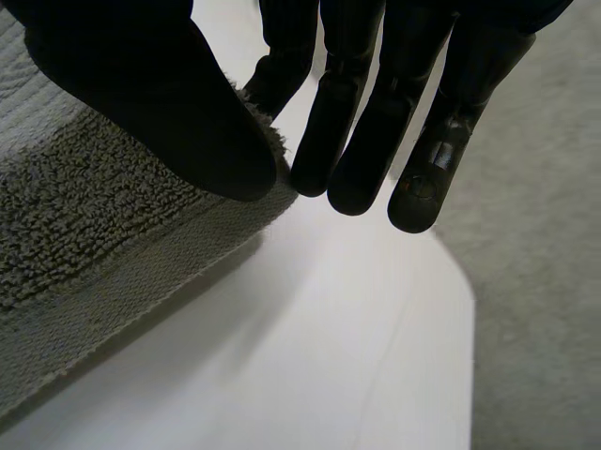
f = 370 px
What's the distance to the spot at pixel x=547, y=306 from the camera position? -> 56.4 centimeters
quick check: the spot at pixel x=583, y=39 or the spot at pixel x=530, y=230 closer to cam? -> the spot at pixel x=583, y=39
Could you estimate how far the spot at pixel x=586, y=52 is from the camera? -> 44.2 centimeters
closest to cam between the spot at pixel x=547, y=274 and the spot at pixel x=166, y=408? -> the spot at pixel x=166, y=408
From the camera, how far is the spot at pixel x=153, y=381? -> 17.4 centimeters
